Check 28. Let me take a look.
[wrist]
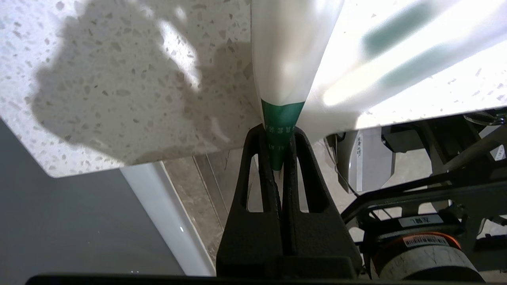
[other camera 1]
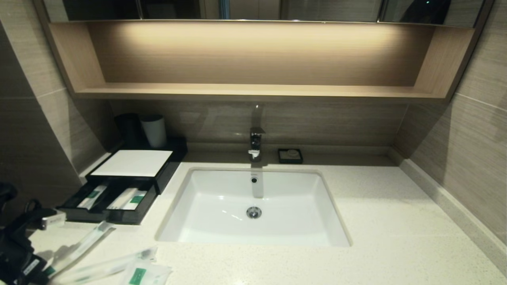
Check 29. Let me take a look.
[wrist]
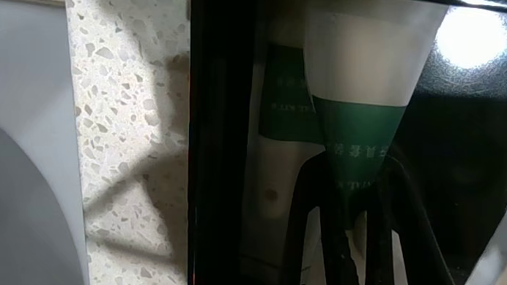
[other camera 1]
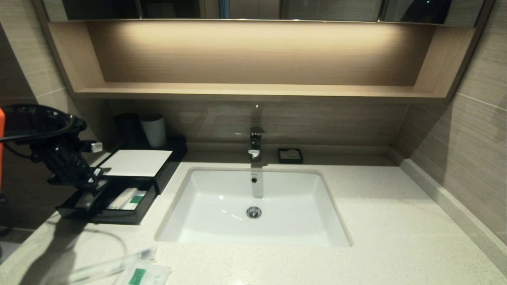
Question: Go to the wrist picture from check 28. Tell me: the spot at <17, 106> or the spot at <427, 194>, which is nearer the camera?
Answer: the spot at <17, 106>

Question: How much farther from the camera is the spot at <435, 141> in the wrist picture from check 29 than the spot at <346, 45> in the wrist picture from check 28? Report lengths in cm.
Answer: 2.9cm

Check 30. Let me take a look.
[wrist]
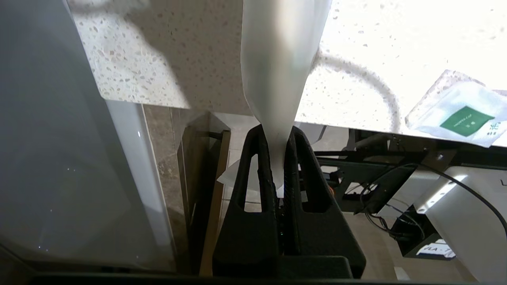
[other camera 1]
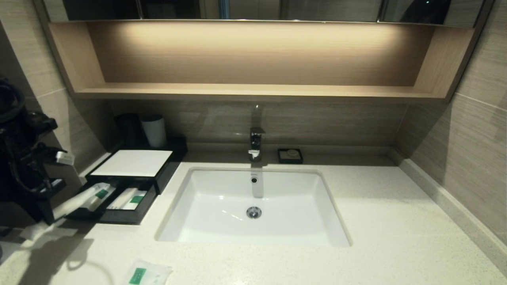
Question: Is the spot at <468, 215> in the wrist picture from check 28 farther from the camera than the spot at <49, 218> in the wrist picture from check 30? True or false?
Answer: false

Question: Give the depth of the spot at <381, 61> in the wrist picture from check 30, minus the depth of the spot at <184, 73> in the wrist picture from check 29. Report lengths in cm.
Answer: 3.9cm

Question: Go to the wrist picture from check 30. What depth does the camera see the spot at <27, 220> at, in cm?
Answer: about 104.6cm

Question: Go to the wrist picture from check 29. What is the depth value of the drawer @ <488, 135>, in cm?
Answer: about 13.9cm

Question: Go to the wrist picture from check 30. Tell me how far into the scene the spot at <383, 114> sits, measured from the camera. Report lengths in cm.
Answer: about 25.1cm

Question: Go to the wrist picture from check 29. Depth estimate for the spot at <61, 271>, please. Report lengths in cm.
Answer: about 96.3cm

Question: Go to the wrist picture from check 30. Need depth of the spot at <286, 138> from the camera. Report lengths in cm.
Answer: about 11.5cm

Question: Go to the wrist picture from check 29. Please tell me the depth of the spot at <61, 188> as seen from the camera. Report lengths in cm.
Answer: about 46.7cm

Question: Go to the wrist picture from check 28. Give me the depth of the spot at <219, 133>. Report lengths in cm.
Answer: about 14.3cm

